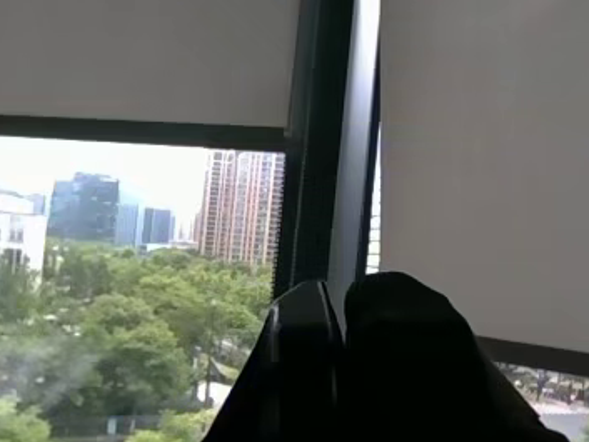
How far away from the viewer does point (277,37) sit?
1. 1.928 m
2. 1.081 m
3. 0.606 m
3.

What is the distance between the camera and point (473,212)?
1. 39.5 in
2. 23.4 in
2.

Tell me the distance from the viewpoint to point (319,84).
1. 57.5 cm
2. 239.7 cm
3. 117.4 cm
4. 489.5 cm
1.

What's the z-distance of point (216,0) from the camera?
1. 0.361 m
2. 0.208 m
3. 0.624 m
3.

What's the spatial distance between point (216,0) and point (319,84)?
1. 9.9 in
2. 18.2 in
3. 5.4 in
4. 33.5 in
3.

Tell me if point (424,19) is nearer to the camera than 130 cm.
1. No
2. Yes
2.

